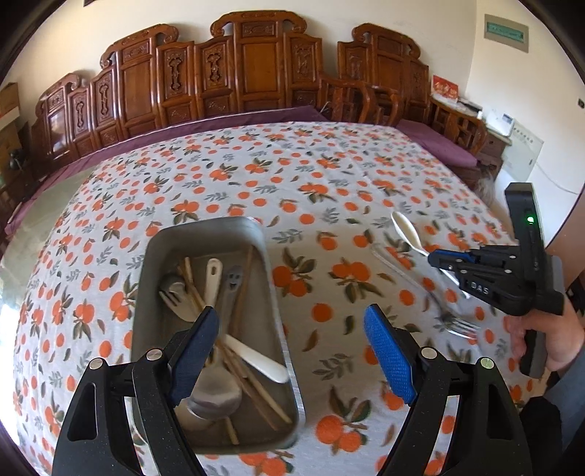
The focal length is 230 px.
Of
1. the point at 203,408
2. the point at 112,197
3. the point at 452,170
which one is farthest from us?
the point at 452,170

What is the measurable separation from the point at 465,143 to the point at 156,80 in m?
1.793

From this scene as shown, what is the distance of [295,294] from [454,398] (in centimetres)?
21.1

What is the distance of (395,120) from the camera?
27.37 inches

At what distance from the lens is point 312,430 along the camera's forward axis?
140mm

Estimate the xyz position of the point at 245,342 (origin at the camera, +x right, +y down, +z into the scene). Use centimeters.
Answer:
(-4.3, 8.6, 19.2)

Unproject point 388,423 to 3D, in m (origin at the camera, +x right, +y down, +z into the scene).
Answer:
(0.085, 0.153, 0.140)

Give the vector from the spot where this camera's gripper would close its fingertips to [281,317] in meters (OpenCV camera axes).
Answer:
(-0.010, 0.032, 0.081)

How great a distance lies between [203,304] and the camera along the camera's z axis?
202 mm

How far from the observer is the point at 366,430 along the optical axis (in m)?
0.138

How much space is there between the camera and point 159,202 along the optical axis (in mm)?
326

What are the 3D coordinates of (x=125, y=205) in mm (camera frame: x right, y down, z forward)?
(-304, -79, 323)

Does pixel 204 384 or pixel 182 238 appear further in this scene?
pixel 182 238

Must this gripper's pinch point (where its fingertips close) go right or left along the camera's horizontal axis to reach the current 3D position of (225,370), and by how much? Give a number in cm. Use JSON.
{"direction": "left", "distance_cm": 5.2}

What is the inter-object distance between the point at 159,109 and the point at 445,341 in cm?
143.0

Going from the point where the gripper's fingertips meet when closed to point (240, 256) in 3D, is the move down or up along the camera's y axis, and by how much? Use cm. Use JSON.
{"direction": "up", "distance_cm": 2.6}

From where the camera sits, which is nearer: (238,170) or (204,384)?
(204,384)

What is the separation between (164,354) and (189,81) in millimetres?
1317

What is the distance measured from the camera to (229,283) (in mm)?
229

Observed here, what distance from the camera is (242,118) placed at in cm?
93.6

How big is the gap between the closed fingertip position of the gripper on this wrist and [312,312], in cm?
9.2

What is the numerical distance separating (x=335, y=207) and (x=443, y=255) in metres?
0.167

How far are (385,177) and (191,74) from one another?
1.154 m

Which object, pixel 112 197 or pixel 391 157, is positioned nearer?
pixel 112 197

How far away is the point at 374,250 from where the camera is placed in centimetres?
27.1

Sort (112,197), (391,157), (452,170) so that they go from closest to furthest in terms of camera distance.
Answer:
(112,197) → (391,157) → (452,170)

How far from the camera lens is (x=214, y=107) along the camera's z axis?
984 mm
